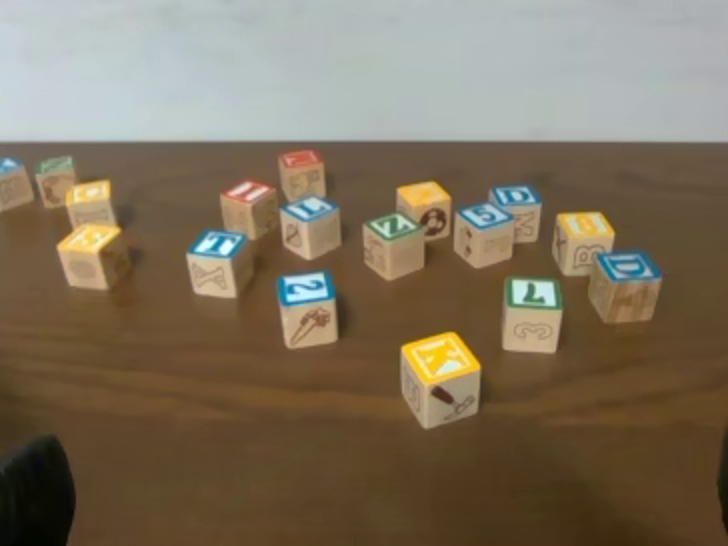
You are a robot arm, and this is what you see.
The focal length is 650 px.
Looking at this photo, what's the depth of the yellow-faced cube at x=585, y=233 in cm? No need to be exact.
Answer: 41cm
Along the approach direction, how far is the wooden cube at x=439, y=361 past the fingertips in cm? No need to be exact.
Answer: 19cm
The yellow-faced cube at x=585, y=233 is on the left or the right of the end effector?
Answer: Right
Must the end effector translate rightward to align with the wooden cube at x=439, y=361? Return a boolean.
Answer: True
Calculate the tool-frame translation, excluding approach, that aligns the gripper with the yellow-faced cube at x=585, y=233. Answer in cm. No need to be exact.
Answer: Right 12cm, down 8cm
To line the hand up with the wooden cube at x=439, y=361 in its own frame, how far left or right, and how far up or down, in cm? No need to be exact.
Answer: Right 2cm, down 10cm
